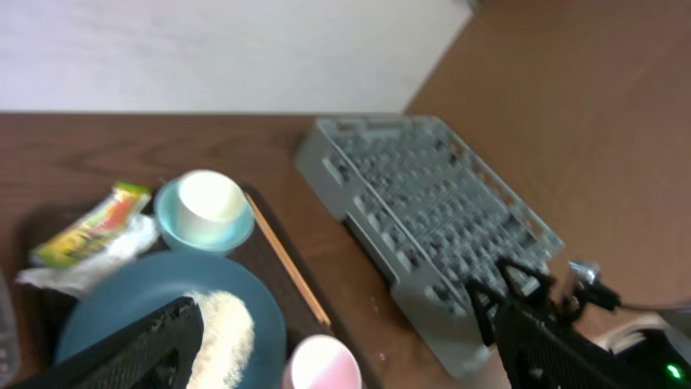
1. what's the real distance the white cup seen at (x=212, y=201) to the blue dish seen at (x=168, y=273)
Roughly 0.096 m in a straight line.
